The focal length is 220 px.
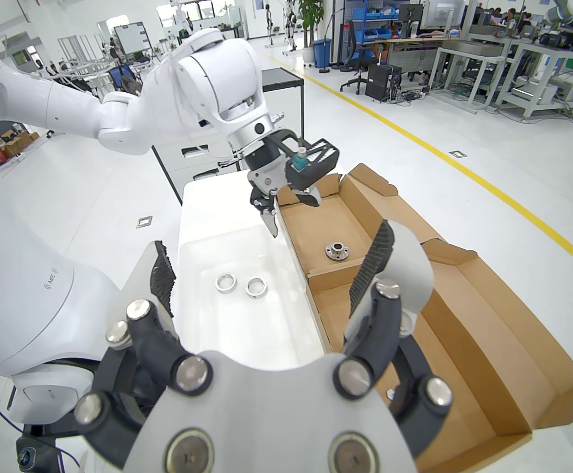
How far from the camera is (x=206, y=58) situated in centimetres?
25.8

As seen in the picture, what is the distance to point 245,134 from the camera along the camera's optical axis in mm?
304

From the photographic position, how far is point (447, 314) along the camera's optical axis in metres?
0.354

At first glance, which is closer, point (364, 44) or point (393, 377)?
point (393, 377)

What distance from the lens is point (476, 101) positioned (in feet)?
9.152

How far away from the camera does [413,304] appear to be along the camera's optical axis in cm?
7.8

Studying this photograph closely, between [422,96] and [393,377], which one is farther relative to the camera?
[422,96]

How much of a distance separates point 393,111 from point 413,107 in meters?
0.356

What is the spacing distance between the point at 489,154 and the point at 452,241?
4.489 ft

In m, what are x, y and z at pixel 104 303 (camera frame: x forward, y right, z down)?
(0.417, -0.339, 0.152)

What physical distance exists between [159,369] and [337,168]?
32.38 inches

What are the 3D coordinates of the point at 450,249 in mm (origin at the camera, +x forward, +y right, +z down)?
(475, 400, 54)

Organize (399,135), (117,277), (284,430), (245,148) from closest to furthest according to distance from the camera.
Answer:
1. (284,430)
2. (245,148)
3. (117,277)
4. (399,135)

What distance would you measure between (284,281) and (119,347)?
0.436m

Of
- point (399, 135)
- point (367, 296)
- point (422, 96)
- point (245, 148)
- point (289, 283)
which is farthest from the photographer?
point (422, 96)

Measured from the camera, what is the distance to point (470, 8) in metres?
2.652

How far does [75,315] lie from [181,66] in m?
0.433

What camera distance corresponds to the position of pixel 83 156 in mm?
2951

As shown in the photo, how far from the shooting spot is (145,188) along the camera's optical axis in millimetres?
2128

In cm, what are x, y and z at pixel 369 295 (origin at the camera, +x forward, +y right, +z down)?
(7.8, 3.4, 2.5)

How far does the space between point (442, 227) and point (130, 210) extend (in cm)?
248.0

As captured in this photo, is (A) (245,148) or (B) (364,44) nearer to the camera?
(A) (245,148)

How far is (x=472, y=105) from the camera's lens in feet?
8.836
